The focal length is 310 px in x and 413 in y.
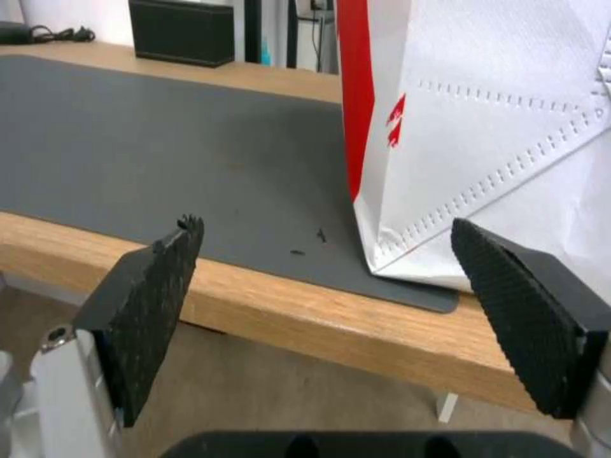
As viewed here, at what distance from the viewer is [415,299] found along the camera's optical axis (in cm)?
24.8

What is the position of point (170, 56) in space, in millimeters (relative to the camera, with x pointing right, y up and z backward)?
(-320, 305, -722)

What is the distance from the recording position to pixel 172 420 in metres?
1.034

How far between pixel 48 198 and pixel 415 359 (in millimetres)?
349

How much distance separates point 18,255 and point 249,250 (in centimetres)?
19.8

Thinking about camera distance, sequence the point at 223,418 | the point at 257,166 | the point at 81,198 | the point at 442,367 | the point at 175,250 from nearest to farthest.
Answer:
the point at 175,250
the point at 442,367
the point at 81,198
the point at 257,166
the point at 223,418

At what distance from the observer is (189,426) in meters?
1.021

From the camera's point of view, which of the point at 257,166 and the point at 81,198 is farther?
the point at 257,166

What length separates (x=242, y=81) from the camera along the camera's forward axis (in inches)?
25.18

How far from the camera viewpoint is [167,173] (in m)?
0.343

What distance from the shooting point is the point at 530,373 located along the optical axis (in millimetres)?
89

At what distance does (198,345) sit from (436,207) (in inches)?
47.43

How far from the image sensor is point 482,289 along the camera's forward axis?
112mm

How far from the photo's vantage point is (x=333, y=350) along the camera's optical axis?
23.9 cm

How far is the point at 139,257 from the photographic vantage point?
9.7 centimetres

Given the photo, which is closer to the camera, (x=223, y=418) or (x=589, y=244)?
(x=589, y=244)

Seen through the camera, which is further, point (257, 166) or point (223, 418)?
point (223, 418)

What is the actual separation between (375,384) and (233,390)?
52.6 centimetres

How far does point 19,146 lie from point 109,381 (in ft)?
1.359

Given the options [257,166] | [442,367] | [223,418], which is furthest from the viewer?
[223,418]

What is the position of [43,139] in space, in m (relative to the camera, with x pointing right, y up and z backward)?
(-0.323, 0.083, -0.378)

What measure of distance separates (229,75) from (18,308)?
1.383 metres

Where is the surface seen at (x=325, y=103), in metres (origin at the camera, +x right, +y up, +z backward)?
(0.034, 0.171, -0.561)
